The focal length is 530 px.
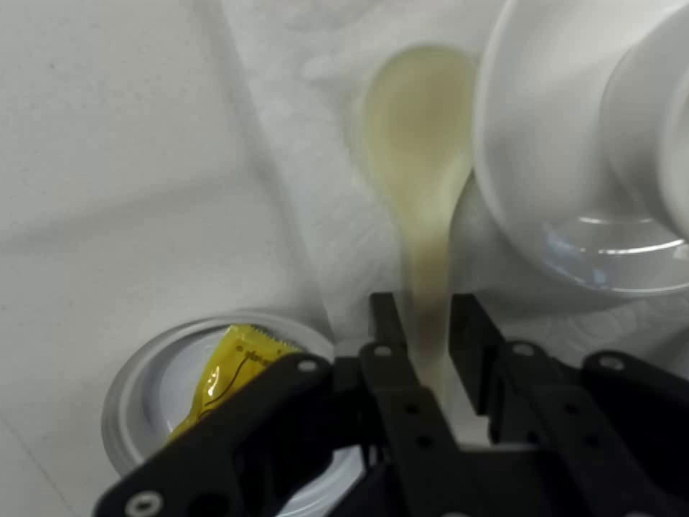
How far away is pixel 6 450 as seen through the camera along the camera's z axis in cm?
19.6

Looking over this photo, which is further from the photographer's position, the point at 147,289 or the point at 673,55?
the point at 147,289

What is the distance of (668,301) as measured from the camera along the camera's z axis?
195 millimetres

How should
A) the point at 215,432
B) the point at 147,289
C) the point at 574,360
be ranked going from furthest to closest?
the point at 574,360 → the point at 147,289 → the point at 215,432

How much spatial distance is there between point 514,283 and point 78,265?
0.481 ft

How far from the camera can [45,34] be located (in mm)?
140

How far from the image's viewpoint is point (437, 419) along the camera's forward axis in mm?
95

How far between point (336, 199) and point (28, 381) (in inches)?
5.04

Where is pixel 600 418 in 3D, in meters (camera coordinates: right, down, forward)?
(0.046, 0.029, 0.096)

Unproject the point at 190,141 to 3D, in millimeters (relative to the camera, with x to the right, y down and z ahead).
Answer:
(-46, -35, 155)

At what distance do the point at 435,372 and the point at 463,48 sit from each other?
10.7 centimetres

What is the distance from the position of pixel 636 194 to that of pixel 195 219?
124 mm

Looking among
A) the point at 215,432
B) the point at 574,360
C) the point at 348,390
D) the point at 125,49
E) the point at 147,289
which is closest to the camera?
the point at 215,432

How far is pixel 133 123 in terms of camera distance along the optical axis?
0.496ft

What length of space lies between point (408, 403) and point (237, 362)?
99mm

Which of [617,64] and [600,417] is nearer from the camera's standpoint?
[600,417]

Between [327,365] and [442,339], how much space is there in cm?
7.3

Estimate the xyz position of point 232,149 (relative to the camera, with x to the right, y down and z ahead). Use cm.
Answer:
(-3.3, -3.3, 15.7)

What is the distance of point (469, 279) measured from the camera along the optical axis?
184 millimetres

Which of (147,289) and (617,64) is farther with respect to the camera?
(147,289)

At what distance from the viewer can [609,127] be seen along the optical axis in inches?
5.70

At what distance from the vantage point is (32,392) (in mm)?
186

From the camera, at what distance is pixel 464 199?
17.2 cm
